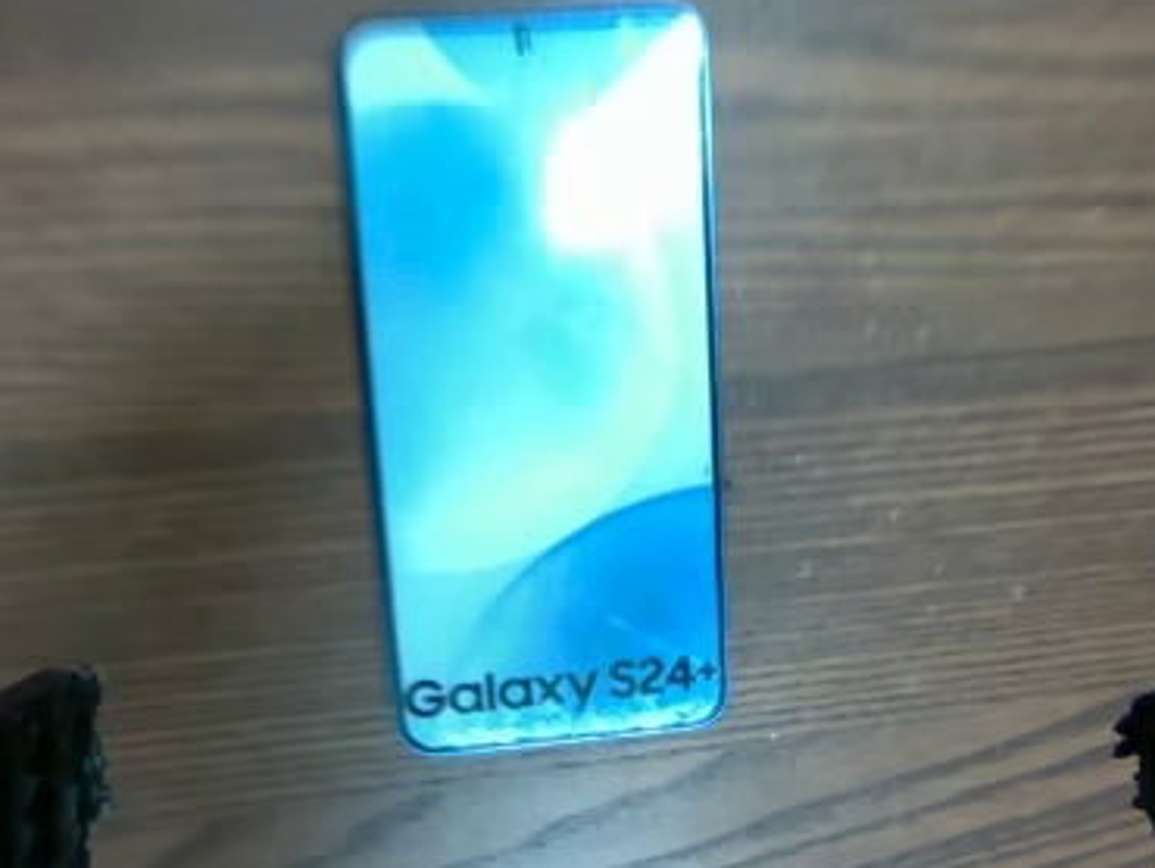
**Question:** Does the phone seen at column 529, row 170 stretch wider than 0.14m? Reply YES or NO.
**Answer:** NO.

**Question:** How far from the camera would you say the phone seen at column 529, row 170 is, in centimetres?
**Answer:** 20.6cm.

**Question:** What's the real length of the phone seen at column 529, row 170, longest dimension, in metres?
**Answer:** 0.157m.

